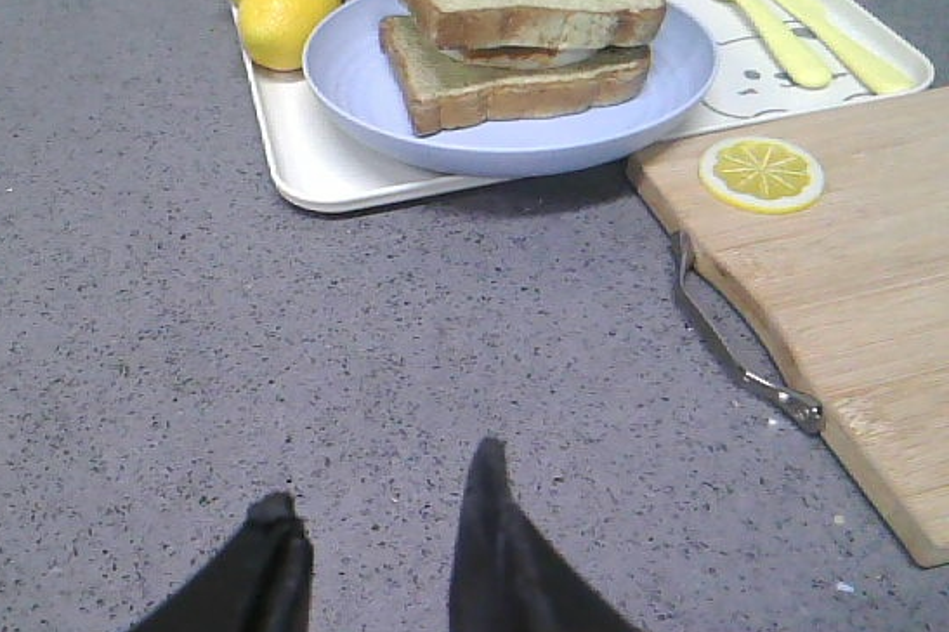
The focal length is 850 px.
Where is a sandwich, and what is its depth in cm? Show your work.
Pixel: (481, 52)
Endpoints: (389, 59), (649, 59)
Size in the image = 649 - 389 = 260 px
True size ~ 14.3 cm
Depth = focal length * true size / size in the image = 850 * 14.3 / 260 = 46.8 cm
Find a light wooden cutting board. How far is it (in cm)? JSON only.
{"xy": [838, 283], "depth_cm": 37.0}
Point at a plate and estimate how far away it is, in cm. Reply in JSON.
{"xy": [349, 75], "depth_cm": 50.2}
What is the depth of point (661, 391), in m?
0.355
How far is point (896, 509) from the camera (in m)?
0.301
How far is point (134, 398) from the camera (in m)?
0.363
